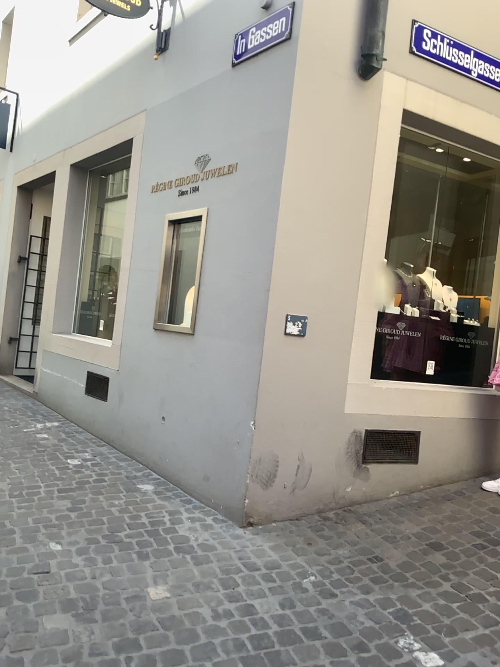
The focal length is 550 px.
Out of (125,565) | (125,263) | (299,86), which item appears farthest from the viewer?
(125,263)

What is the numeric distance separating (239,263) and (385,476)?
1672 millimetres

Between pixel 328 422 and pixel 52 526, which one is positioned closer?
pixel 52 526

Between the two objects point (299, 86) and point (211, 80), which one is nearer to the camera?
point (299, 86)

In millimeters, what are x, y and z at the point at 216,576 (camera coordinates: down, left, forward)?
(1120, 160, 2539)

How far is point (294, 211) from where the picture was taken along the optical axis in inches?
123

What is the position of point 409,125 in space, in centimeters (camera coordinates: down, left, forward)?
(-134, -103, 360)

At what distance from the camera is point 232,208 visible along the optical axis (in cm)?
342

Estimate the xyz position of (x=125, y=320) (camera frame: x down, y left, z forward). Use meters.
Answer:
(-0.09, 0.99, 4.36)

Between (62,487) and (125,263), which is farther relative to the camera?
(125,263)

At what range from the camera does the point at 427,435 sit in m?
3.73

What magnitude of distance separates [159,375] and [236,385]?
0.90 meters

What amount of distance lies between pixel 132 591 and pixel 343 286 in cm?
199

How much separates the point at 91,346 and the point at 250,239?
2340 millimetres

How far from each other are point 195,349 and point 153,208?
1294 millimetres

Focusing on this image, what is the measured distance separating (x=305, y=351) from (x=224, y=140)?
1464 mm

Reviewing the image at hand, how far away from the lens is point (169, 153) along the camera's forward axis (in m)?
4.13

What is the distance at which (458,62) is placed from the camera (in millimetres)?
3637

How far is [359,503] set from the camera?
11.4ft

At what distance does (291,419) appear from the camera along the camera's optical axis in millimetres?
3213

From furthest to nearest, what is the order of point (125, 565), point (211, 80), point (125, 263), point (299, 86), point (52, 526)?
point (125, 263), point (211, 80), point (299, 86), point (52, 526), point (125, 565)

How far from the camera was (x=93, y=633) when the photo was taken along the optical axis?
6.73 feet

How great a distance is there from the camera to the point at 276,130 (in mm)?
3182
